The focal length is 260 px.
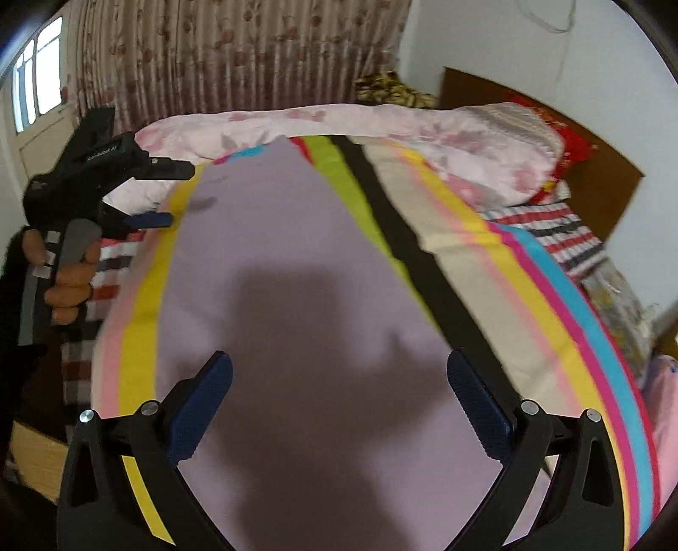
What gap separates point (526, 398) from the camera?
0.17m

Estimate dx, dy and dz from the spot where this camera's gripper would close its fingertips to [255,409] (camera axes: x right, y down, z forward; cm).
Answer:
(-5.6, 4.5, 1.9)

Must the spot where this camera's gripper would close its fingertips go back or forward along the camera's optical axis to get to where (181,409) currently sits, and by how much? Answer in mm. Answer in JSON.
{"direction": "back", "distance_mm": 65}

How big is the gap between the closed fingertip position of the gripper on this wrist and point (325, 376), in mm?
51

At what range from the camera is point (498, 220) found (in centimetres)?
69.3

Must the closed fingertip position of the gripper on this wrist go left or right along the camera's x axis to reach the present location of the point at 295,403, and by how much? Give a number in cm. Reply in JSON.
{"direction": "left", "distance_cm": 3.0}

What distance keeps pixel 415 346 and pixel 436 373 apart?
27 millimetres

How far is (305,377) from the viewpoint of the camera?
16.8 cm

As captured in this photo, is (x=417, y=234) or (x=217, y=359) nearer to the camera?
(x=217, y=359)

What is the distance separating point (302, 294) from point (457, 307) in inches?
5.64

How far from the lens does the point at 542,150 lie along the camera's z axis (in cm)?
69.9

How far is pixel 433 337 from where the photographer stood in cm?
20.2

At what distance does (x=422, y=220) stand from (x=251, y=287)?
0.22 m

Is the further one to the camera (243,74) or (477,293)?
(243,74)

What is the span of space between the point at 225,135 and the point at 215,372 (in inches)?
26.38

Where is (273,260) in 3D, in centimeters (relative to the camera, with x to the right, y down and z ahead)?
(-6.0, -1.9, 23.0)

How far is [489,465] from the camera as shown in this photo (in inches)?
5.25

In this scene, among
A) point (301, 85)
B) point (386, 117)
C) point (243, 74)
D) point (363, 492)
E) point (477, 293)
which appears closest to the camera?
point (363, 492)

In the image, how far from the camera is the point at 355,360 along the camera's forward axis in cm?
18.1

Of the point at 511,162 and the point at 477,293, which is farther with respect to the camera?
the point at 511,162

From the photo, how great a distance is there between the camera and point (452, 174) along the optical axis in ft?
2.29

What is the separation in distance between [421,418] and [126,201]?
727 mm

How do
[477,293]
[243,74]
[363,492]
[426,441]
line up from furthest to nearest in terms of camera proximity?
[243,74], [477,293], [426,441], [363,492]

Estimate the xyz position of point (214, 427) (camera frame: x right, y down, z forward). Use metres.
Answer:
(-0.080, 0.093, 0.134)

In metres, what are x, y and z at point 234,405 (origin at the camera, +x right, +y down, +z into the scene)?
(-0.069, 0.080, 0.147)

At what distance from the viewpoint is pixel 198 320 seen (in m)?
0.18
